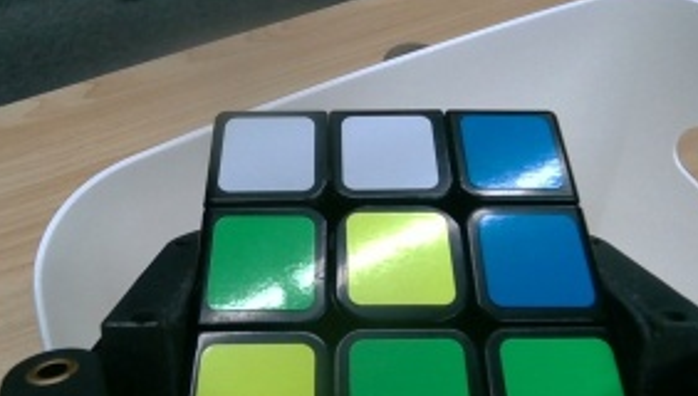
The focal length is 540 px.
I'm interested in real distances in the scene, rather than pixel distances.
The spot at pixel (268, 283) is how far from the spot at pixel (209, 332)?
approx. 1.1 cm

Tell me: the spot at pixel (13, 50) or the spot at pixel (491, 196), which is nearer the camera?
the spot at pixel (491, 196)

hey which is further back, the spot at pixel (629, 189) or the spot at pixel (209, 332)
the spot at pixel (629, 189)

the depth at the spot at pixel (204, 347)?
approx. 7.2 cm

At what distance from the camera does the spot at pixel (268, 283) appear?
approx. 7.8 cm

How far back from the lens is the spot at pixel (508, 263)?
approx. 8.1 cm

